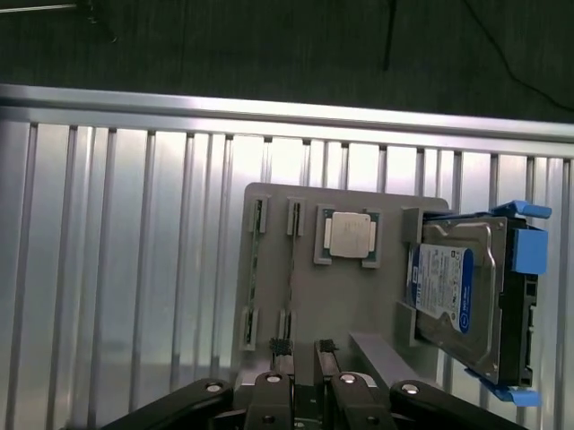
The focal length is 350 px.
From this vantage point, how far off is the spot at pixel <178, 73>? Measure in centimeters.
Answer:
120.1 centimeters
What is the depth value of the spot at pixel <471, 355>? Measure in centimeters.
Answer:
23.2 centimeters
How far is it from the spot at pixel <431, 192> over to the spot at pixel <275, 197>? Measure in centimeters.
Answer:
16.2 centimeters
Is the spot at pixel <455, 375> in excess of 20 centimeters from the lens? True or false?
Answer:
true
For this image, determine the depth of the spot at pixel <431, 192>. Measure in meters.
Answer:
0.366 meters
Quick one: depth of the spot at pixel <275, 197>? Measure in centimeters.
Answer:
35.4 centimeters
